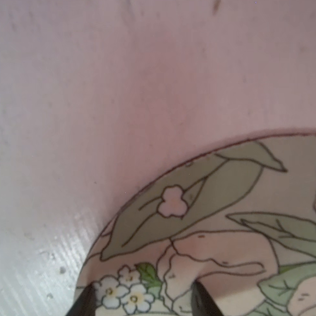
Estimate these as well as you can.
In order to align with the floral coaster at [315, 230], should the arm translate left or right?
Right.
